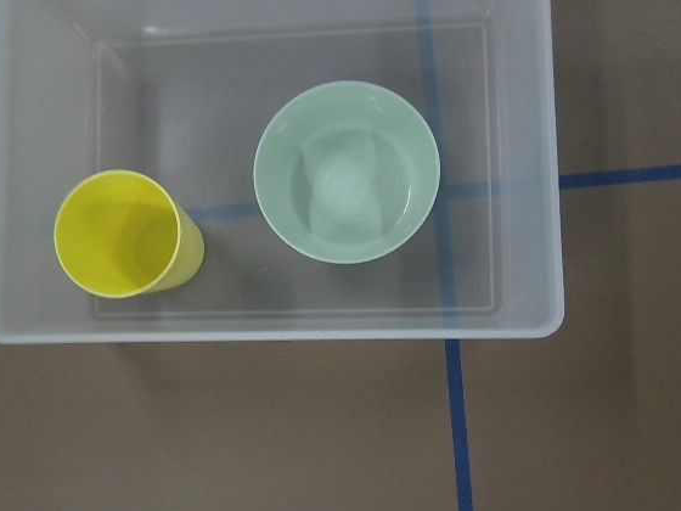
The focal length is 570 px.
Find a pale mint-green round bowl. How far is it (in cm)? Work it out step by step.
Location: (348, 164)
Endpoints: (254, 172), (439, 172)
Apparent size = 439 - 254 = 185 px
True size ≈ 11.6 cm
Distance from the camera = focal length · true size / apparent size = 570 · 11.6 / 185 = 35.7 cm
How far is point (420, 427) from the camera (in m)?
0.383
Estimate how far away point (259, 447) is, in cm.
38.7
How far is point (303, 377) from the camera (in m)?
0.386
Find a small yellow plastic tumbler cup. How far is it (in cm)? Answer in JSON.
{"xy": [125, 242], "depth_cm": 37.6}
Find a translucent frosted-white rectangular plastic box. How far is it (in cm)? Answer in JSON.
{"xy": [167, 90], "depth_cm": 39.0}
